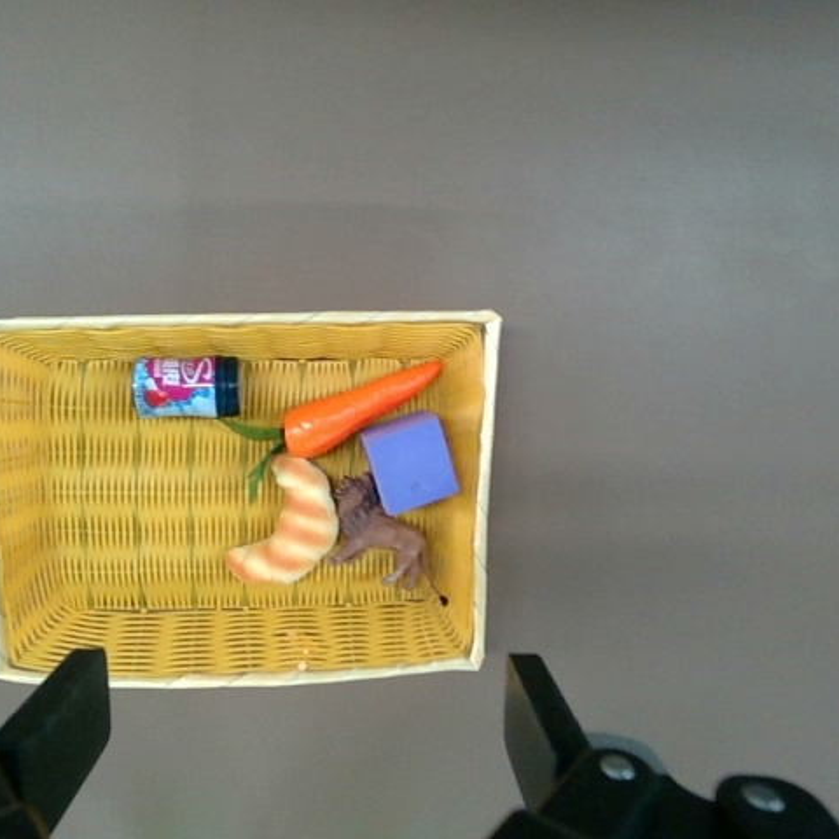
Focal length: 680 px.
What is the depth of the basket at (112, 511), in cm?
53.4
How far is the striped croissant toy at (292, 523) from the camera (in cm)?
55.9
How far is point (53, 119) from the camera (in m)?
0.518
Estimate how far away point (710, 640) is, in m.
0.637
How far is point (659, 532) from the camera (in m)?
0.616
